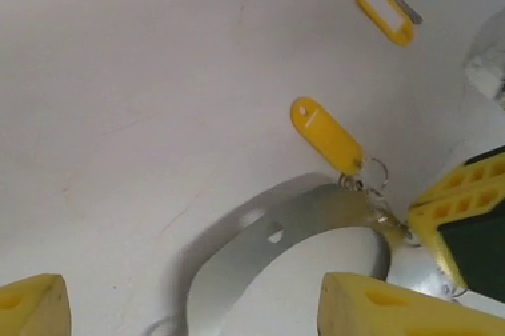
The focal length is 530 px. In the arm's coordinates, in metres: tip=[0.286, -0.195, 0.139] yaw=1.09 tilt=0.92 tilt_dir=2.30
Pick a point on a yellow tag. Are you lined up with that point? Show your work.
Yellow tag: at (313, 122)
Going straight down, the gripper lands at: (59, 310)
Error right in the picture ≈ 0.124 m
Error up in the picture ≈ 0.093 m
Picture right, in the arm's axes = (cos(yaw), sin(yaw)) = (cos(1.09), sin(1.09)) = (0.462, 0.887)
Picture up, in the arm's axes = (-sin(yaw), cos(yaw)) = (-0.887, 0.462)
Move = error right · picture right + error up · picture up = 0.124 · (0.462, 0.887) + 0.093 · (-0.887, 0.462) = (-0.025, 0.153) m
Target = tip + move = (0.286, -0.195) + (-0.025, 0.153) = (0.261, -0.042) m
Distance to move = √((-0.025)² + 0.153²) = 0.155 m
Lined up (within 0.02 m)? 0.155 ≥ 0.02, so no
